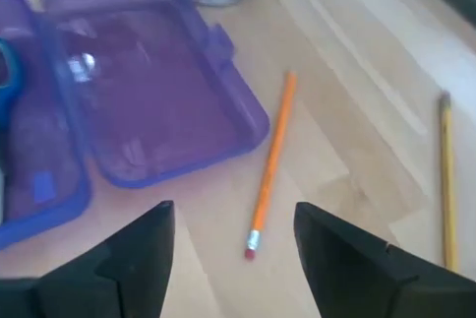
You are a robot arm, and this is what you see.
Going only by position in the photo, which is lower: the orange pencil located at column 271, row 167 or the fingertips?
the fingertips
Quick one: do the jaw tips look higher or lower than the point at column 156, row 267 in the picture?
higher
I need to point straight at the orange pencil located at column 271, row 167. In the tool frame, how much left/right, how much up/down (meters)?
right by 0.040; down by 0.035
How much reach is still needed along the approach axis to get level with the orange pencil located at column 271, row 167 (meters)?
0.142
